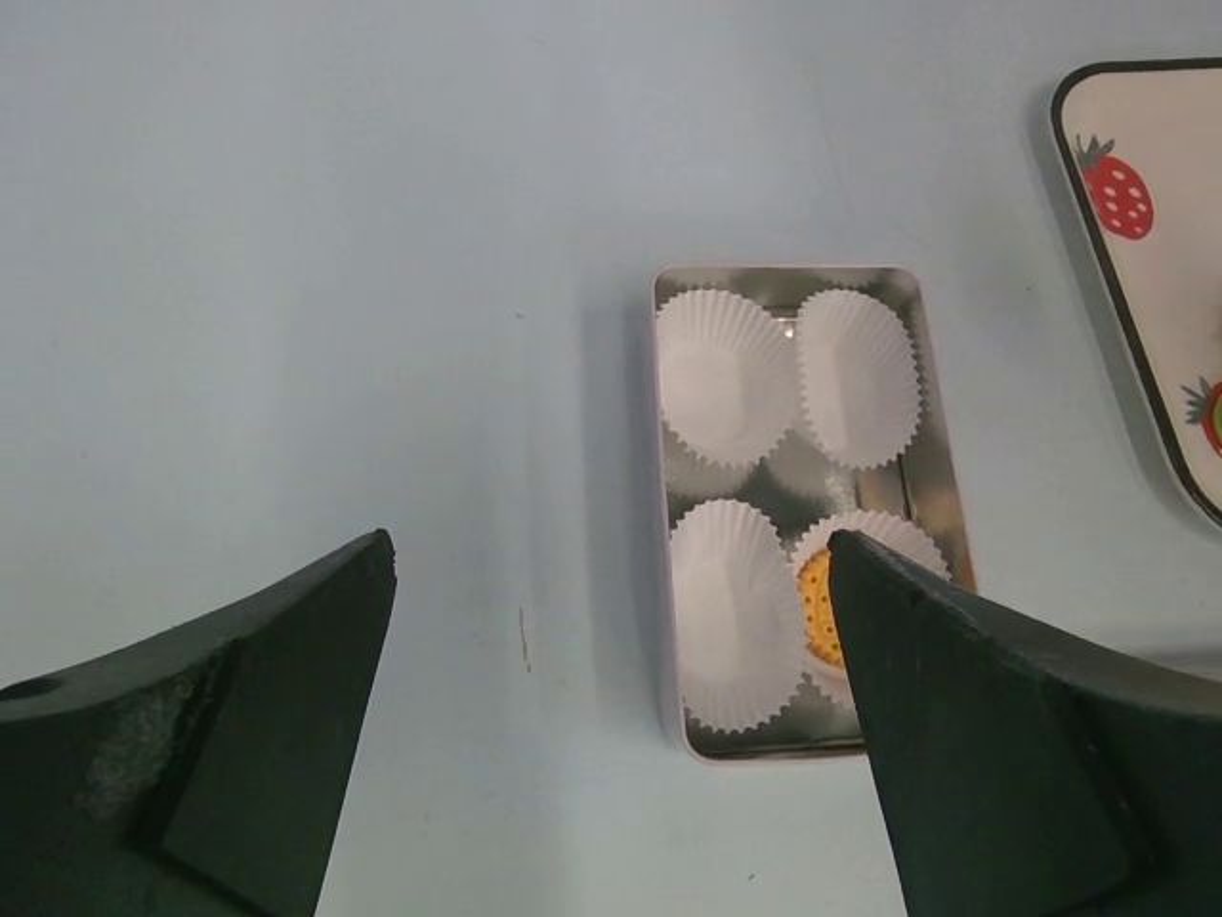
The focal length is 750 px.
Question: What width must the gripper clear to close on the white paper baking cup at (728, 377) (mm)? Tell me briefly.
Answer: The white paper baking cup at (728, 377) is roughly 58 mm across.

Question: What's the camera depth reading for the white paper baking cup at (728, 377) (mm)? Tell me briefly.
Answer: The z-distance from the camera to the white paper baking cup at (728, 377) is 314 mm.

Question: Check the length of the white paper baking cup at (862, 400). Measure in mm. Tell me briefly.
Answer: The overall length of the white paper baking cup at (862, 400) works out to 78 mm.

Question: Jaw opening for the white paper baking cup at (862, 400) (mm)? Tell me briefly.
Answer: For the white paper baking cup at (862, 400), the width is 49 mm.

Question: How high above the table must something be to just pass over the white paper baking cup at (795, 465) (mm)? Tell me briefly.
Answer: The top of the white paper baking cup at (795, 465) is 22 mm above the table.

